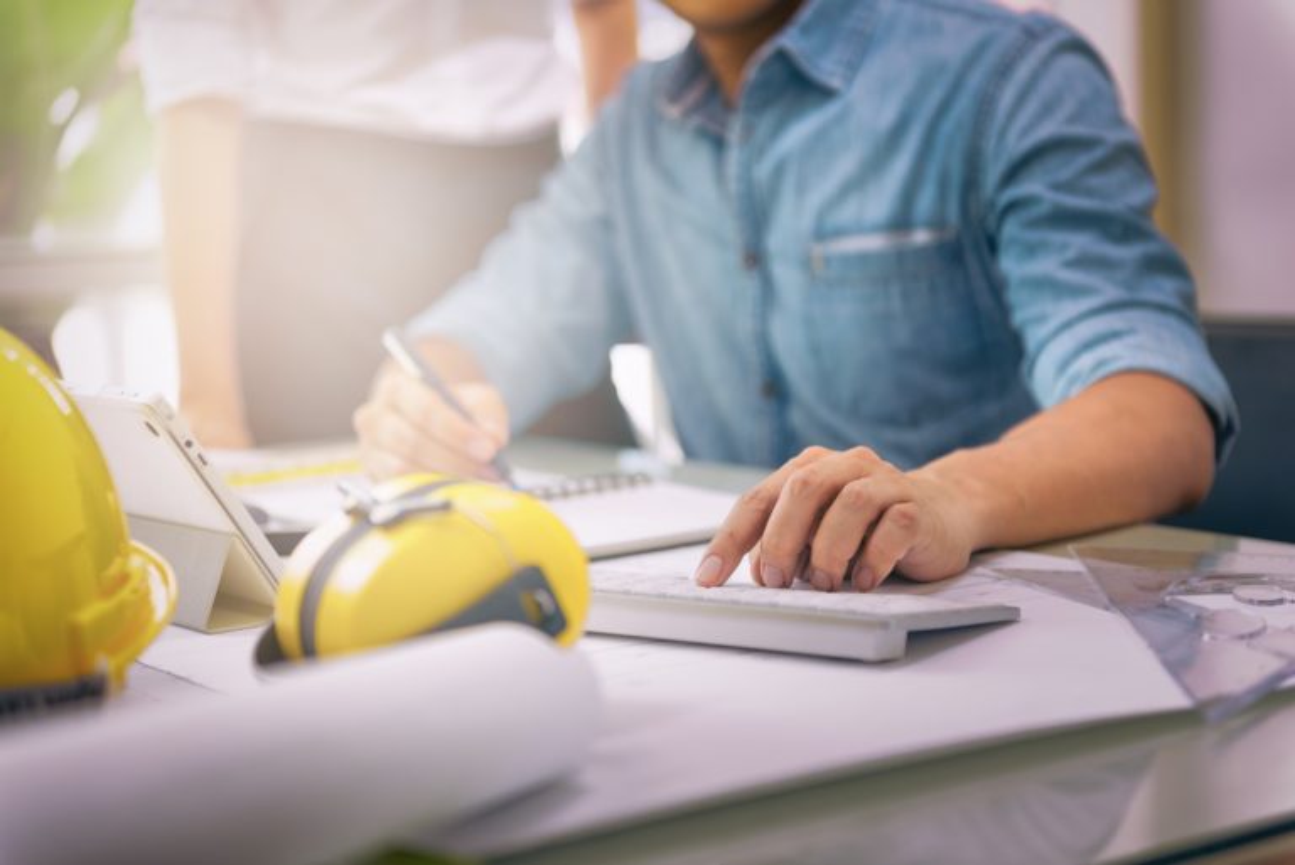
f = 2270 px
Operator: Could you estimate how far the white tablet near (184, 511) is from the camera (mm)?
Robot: 1116
